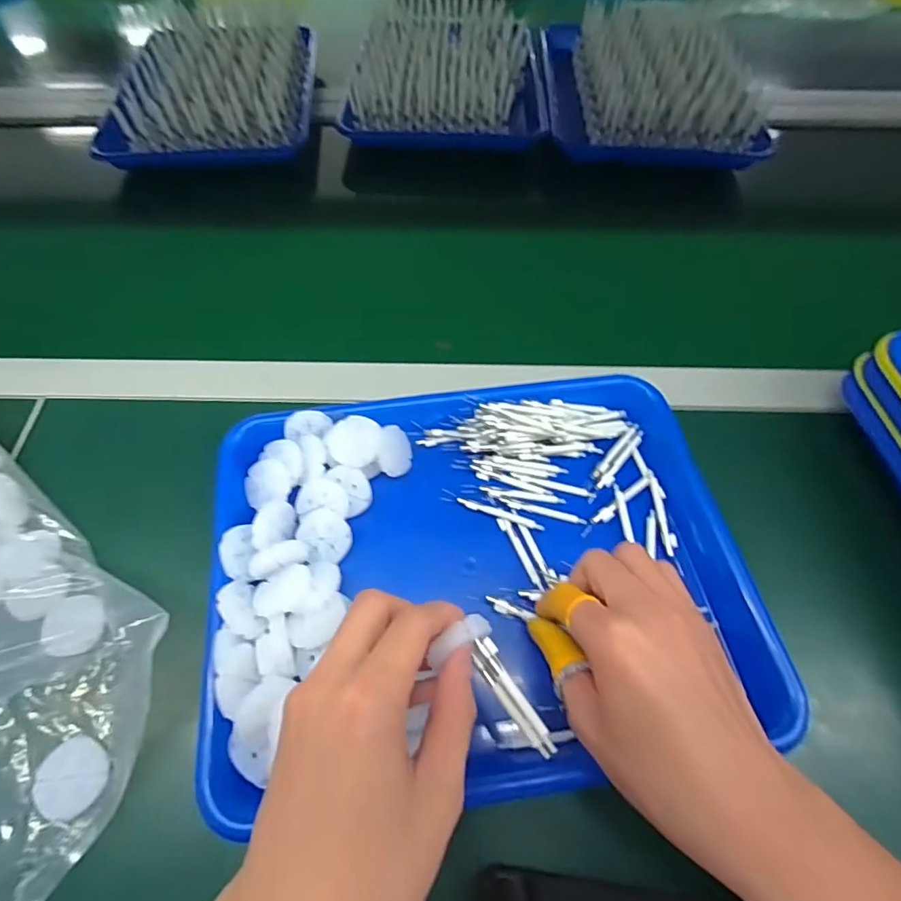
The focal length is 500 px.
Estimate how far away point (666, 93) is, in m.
0.588
